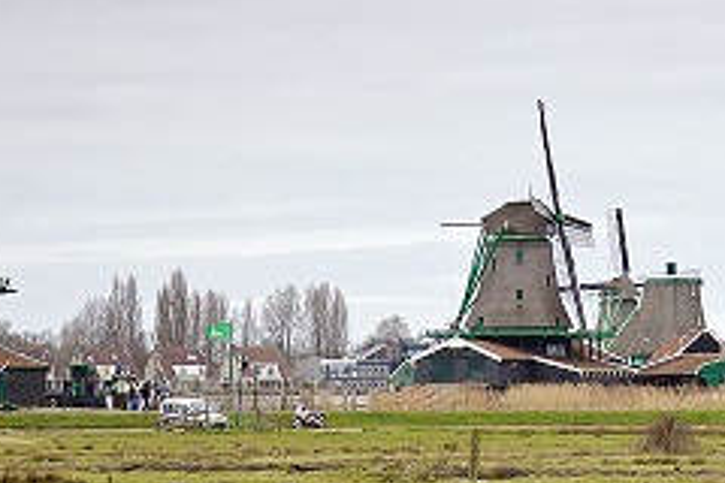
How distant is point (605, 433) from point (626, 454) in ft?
37.2

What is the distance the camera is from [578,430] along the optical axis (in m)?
66.7

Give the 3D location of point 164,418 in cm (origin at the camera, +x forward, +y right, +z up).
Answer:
(7551, -651, -584)

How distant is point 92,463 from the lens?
4774cm

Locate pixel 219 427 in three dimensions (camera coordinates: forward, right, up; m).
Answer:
(74.65, -4.67, -6.07)

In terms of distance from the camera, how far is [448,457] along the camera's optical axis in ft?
164

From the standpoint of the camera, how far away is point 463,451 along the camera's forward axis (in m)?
54.0

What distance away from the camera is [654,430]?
2245 inches

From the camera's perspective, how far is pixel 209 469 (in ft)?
149

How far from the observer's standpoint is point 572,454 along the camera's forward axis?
5179 cm

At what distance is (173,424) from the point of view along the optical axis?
74.9 metres

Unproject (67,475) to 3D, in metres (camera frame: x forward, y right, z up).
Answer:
(41.12, -5.27, -4.20)

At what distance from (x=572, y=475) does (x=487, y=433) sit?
24859 millimetres

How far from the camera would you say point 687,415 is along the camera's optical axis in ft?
256
